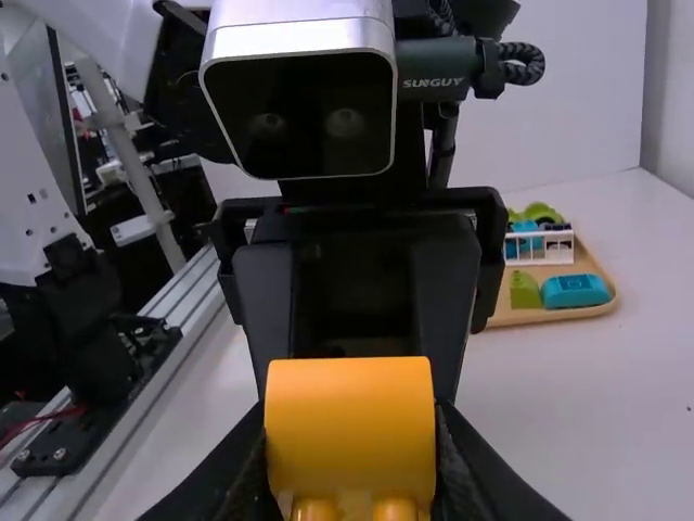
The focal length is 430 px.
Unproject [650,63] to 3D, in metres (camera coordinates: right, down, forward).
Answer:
(0.482, -0.323, 0.674)

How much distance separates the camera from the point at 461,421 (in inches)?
3.08

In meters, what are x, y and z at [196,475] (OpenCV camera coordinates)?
(-0.022, 0.031, 0.062)

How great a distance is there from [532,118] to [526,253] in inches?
12.22

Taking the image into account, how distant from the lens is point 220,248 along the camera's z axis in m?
0.149

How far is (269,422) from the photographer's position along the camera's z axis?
0.081 m

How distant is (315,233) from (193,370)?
17.84 inches

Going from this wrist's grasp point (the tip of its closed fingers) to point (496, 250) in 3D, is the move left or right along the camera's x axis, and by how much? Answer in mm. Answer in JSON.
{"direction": "right", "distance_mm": 51}

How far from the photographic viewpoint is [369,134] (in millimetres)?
106

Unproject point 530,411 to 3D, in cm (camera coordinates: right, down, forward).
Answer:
(15.1, 12.1, 35.0)

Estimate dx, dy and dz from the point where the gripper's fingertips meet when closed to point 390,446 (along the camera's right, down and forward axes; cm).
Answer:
(0.7, -0.2, -1.7)

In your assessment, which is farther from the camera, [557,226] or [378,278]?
[557,226]

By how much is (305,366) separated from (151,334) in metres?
0.491

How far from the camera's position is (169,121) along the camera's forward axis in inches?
8.10

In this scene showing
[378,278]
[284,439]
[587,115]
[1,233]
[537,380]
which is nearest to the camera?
[284,439]

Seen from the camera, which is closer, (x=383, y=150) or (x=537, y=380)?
(x=383, y=150)

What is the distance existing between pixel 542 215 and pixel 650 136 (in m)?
0.308

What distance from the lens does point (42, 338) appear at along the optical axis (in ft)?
1.194

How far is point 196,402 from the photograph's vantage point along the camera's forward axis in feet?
1.534

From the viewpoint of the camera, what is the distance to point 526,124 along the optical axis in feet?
2.389

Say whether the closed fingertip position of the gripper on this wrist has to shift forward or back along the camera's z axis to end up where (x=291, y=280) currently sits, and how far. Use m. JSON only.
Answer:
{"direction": "forward", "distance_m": 0.029}

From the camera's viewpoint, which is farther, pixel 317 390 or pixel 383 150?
pixel 383 150

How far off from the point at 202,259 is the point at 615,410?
2.143 ft

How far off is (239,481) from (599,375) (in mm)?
388

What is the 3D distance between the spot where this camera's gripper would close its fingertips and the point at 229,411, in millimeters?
387

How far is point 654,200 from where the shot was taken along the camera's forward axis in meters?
0.616

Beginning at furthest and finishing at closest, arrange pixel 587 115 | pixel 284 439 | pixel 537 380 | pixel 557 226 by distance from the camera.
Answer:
pixel 587 115 > pixel 557 226 > pixel 537 380 > pixel 284 439
